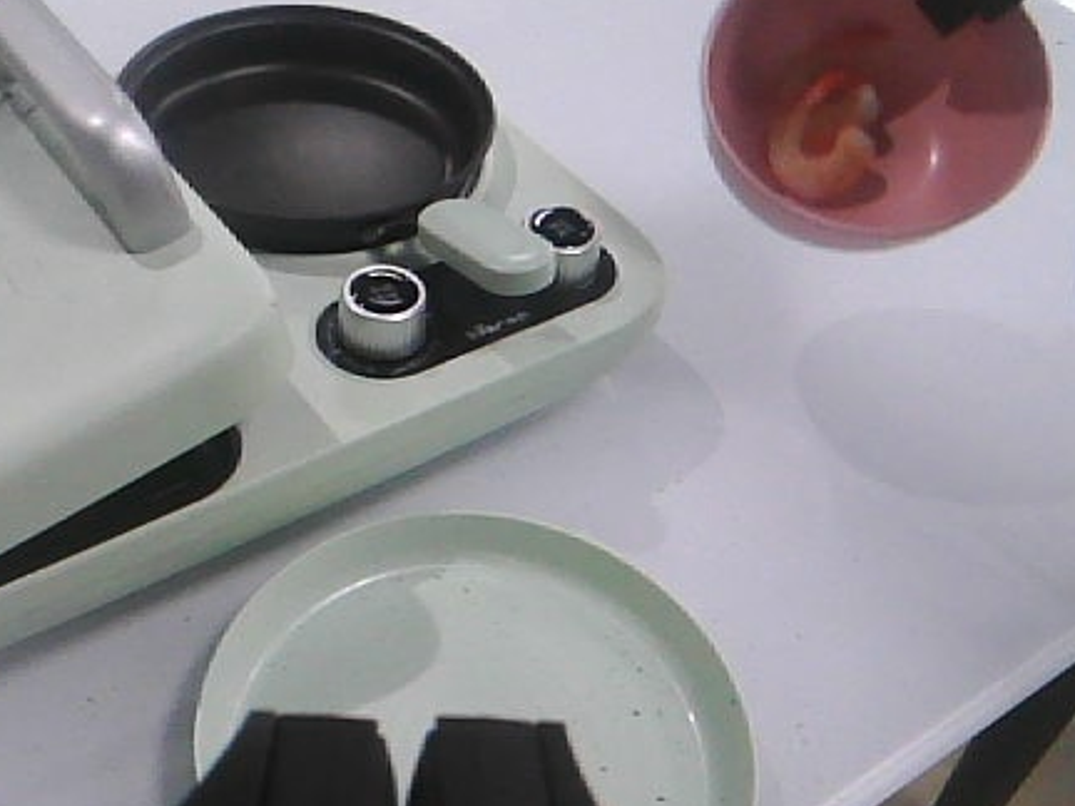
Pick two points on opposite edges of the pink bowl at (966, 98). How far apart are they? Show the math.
Actual size: about 12.3 cm
Opposite edges: (707, 114), (1046, 114)
Apparent size = 1046 - 707 = 339 px
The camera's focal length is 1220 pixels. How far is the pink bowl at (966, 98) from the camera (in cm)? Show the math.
Depth = focal length * actual size / apparent size = 1220 * 12.3 / 339 = 44.3 cm
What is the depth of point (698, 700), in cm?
42.8
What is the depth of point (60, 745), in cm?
41.3
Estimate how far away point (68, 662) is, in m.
0.43
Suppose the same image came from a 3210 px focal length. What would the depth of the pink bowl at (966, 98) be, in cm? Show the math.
Depth = focal length * actual size / apparent size = 3210 * 12.3 / 339 = 116.5 cm
